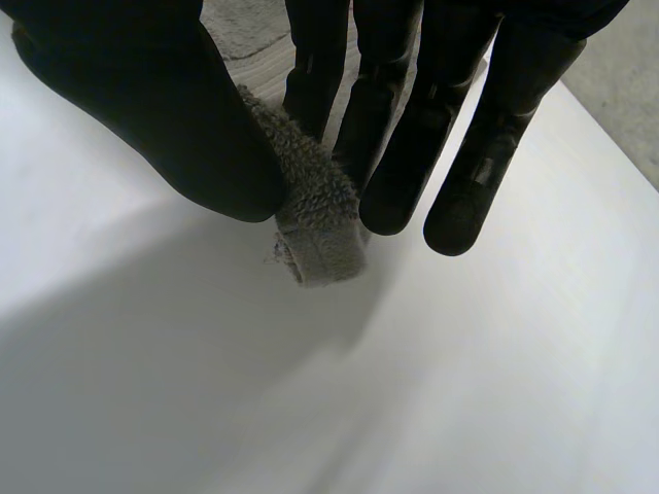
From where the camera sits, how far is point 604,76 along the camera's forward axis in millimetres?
504

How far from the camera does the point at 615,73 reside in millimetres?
496

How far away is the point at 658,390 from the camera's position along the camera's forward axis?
28.9 cm

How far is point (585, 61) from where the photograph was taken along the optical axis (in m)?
0.510

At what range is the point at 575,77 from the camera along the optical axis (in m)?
0.524

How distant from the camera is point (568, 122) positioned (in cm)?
47.3

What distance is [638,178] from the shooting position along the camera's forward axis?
0.492 m

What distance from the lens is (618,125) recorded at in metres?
0.515
